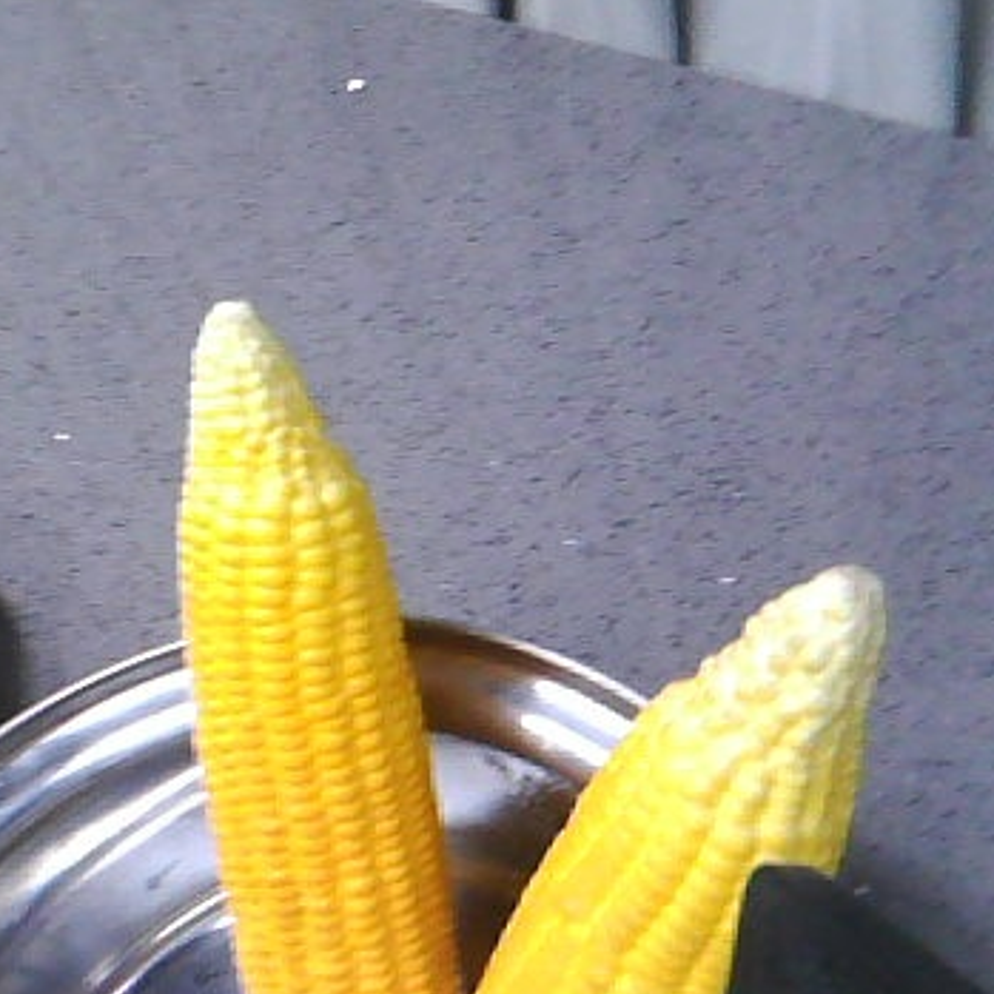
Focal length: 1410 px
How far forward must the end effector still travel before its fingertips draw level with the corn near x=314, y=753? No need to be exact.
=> 13 cm
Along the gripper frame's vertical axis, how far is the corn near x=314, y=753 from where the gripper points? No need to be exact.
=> down 5 cm
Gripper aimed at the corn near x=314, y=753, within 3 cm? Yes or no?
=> no
